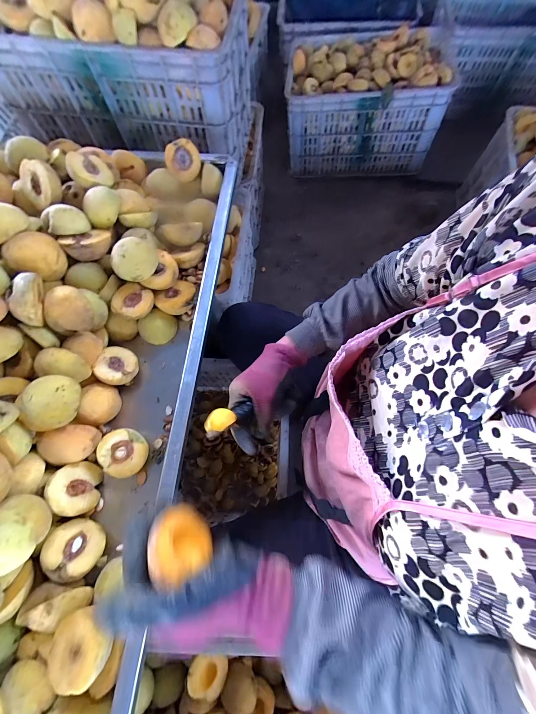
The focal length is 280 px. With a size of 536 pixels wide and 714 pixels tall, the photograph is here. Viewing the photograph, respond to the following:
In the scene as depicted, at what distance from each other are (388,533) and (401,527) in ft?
0.062

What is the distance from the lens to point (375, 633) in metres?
0.224

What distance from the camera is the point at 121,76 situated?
0.522 m

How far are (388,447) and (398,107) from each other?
46.90 inches

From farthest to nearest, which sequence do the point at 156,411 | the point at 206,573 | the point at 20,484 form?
the point at 156,411, the point at 20,484, the point at 206,573

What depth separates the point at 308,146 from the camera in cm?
104.2

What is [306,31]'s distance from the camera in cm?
106.2

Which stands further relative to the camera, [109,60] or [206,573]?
[109,60]

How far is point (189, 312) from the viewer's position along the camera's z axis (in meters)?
0.490

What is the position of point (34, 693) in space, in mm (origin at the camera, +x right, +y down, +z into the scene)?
(-252, 363, 301)

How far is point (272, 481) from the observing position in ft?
2.486

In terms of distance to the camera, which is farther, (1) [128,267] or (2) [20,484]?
(1) [128,267]

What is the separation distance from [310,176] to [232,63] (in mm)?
674

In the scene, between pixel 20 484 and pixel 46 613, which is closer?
pixel 46 613

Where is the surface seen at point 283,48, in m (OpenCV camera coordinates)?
(0.061, -1.198, 1.082)

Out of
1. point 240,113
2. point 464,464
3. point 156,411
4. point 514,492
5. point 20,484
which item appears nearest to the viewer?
point 514,492

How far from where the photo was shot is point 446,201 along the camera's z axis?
3.565 ft

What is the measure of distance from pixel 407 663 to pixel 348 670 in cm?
4.5

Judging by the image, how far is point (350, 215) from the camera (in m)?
1.102

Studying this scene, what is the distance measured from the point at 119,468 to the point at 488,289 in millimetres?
462

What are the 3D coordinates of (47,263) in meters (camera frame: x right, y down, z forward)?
(-0.309, -0.131, 0.392)

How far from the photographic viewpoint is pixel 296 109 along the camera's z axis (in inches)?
36.10

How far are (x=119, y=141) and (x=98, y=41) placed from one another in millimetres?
188
